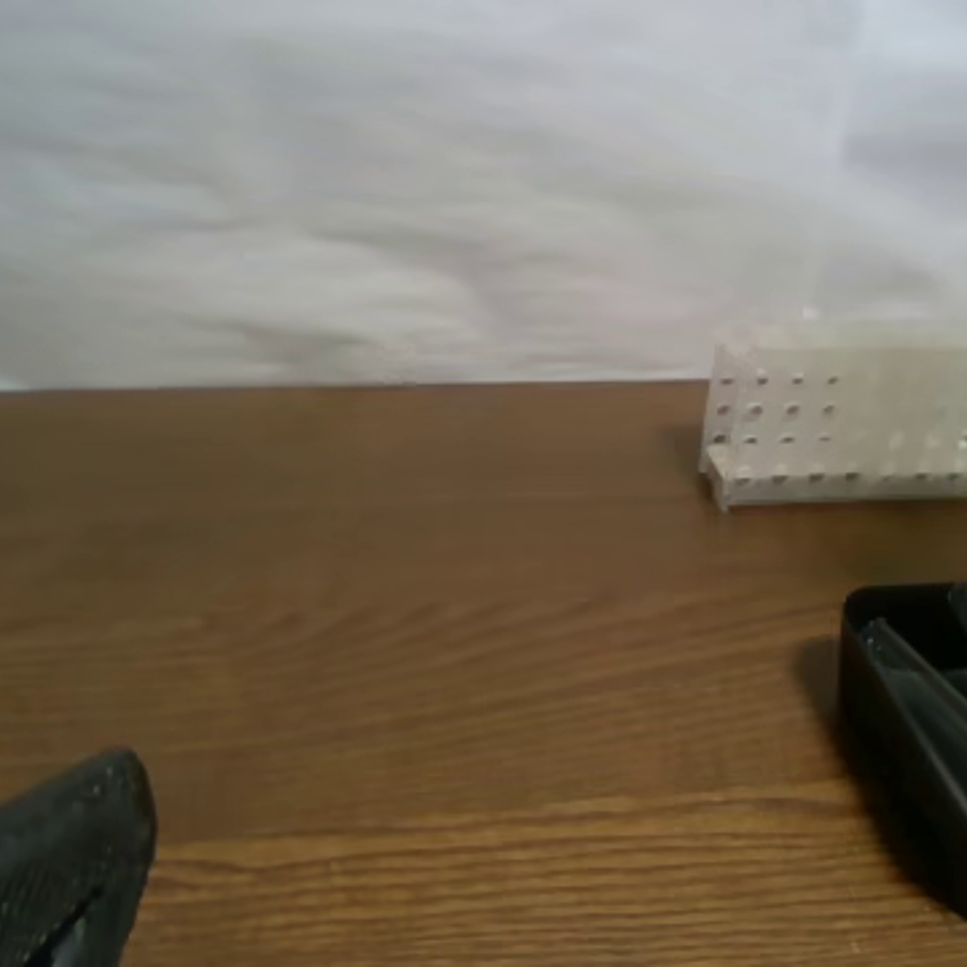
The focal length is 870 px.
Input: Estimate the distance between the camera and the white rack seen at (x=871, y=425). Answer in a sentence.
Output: Along the camera's viewing axis, the white rack seen at (x=871, y=425) is 48.9 centimeters out.
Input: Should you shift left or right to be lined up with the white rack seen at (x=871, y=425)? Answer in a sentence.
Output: In the photo, the white rack seen at (x=871, y=425) is found to the right of the gripper.
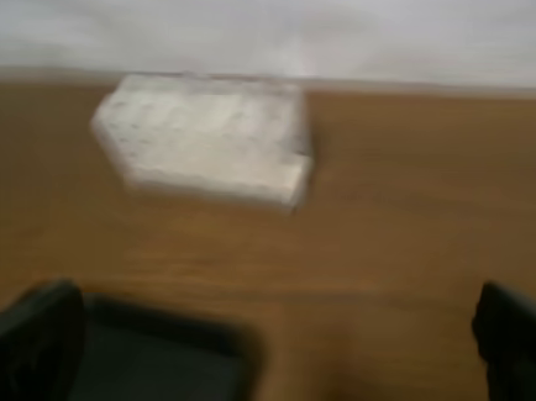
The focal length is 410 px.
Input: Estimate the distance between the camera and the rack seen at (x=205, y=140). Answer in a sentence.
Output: Along the camera's viewing axis, the rack seen at (x=205, y=140) is 34.9 centimeters out.
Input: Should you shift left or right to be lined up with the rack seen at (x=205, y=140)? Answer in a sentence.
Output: In the photo, the rack seen at (x=205, y=140) is found to the left of the gripper.
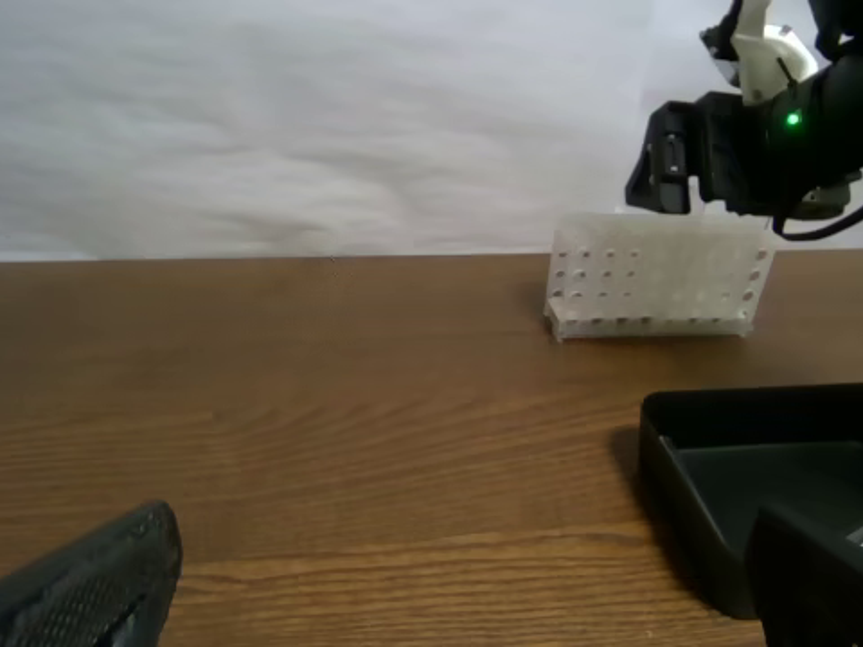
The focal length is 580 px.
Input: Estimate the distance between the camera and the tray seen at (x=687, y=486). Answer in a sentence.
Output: Along the camera's viewing axis, the tray is 30.1 centimeters out.
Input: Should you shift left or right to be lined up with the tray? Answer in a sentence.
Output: In the photo, the tray is found to the right of the gripper.
